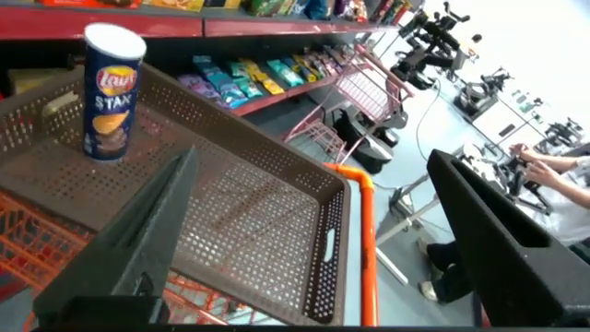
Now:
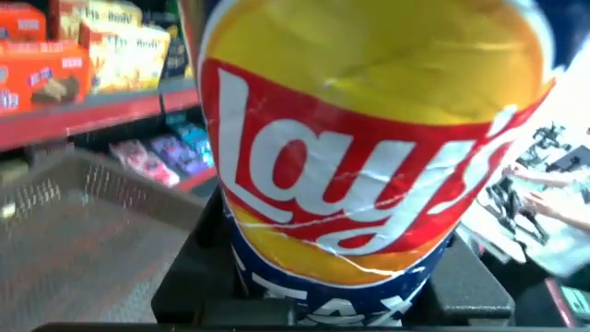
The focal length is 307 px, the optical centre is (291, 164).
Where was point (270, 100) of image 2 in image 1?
moved
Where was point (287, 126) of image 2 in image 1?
out of view
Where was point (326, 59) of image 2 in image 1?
out of view
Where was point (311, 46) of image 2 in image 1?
out of view
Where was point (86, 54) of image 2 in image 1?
out of view
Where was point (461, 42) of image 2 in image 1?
out of view
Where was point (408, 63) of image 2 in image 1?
out of view
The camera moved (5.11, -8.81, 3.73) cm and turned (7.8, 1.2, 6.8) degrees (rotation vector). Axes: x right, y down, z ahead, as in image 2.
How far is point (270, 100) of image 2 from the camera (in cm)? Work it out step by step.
Match in image 1: it moved, so can't triangulate
Estimated depth ≈ 4.8 cm
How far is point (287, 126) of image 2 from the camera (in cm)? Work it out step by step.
Match in image 1: out of view, so can't triangulate
Estimated depth ≈ 4.9 cm
